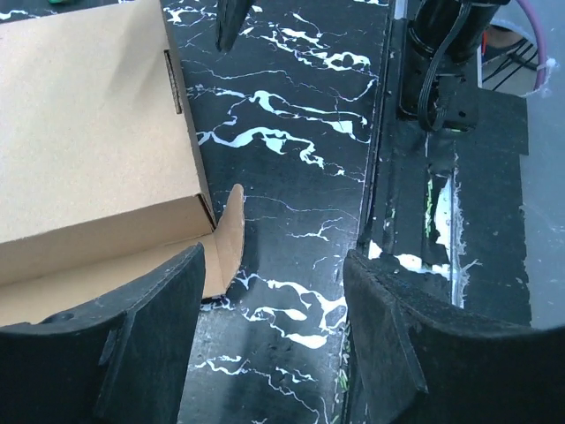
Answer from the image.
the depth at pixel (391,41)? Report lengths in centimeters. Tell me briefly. The z-distance from the camera to pixel (391,41) is 34.3 cm.
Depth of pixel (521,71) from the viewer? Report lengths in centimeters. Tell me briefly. Seen from the camera, pixel (521,71) lies at a depth of 33.7 cm.
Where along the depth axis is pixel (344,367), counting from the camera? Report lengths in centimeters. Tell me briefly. Pixel (344,367) sits 22.8 cm from the camera.
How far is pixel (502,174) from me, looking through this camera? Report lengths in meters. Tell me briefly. Along the camera's viewing axis, pixel (502,174) is 0.283 m out.
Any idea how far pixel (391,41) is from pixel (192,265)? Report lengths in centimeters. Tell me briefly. A string stretched from pixel (391,41) to pixel (192,265) would measure 32.3 cm.
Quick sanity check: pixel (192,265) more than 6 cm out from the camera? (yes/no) yes
